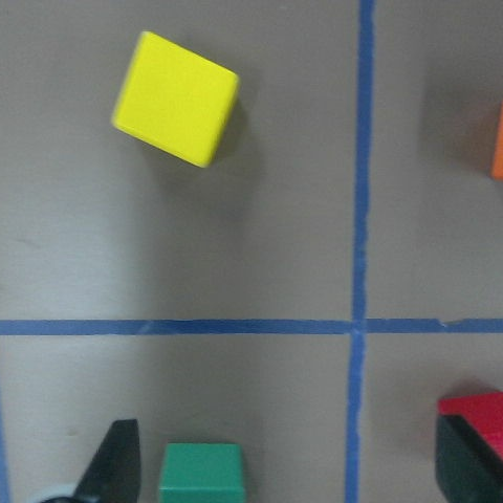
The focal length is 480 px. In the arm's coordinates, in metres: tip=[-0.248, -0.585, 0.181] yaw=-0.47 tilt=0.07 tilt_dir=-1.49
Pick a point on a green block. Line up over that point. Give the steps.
Green block: pixel (199, 472)
Spot straight below the gripper: (254, 291)
Offset right in the image ≈ -0.040 m
Offset up in the image ≈ -0.117 m
Image right, in the arm's axes = (cos(yaw), sin(yaw)) = (cos(-0.47), sin(-0.47)) = (0.892, -0.453)
Image up, in the arm's axes = (-sin(yaw), cos(yaw)) = (0.453, 0.892)
Move = offset right × image right + offset up × image up = -0.040 × (0.892, -0.453) + (-0.117) × (0.453, 0.892) = (-0.089, -0.086) m
New position = tip + move = (-0.248, -0.585) + (-0.089, -0.086) = (-0.337, -0.671) m
Length of the move = √((-0.089)² + (-0.086)²) = 0.124 m
Lined up before the move (within 0.02 m)? 0.124 ≥ 0.02, so no
